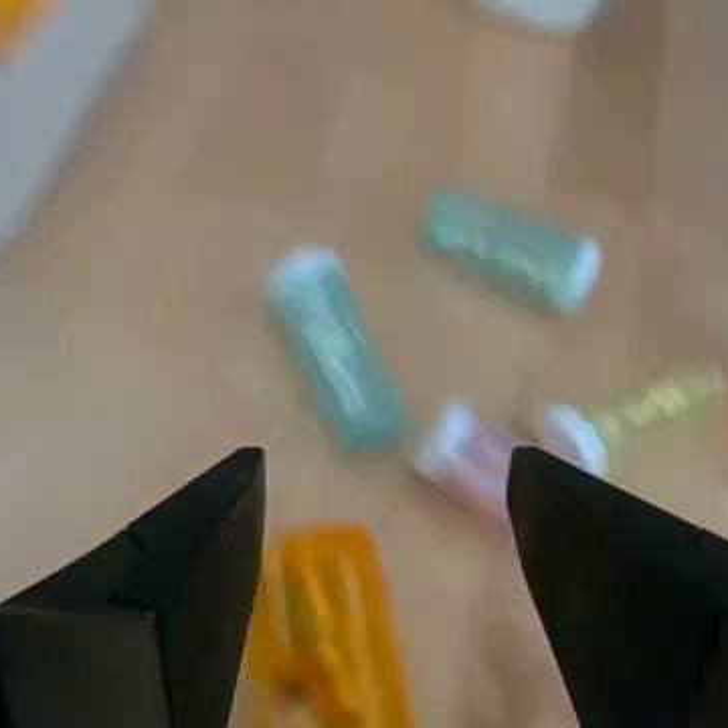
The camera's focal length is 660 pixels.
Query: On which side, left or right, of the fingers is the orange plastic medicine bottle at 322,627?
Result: left
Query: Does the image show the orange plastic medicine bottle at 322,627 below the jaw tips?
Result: yes
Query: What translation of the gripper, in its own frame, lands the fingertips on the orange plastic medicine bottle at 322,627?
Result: left by 1.0 cm; down by 6.6 cm; forward by 4.1 cm
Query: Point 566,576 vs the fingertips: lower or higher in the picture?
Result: lower
